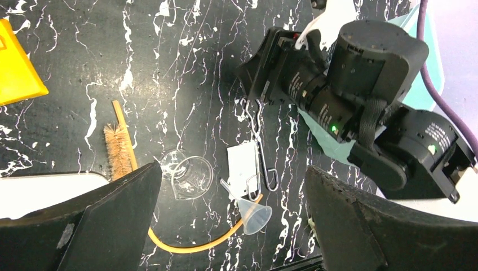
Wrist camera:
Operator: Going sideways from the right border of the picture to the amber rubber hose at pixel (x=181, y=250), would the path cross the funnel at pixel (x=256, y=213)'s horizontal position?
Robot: yes
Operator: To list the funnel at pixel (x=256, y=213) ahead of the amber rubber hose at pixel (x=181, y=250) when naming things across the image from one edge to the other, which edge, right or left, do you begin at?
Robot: right
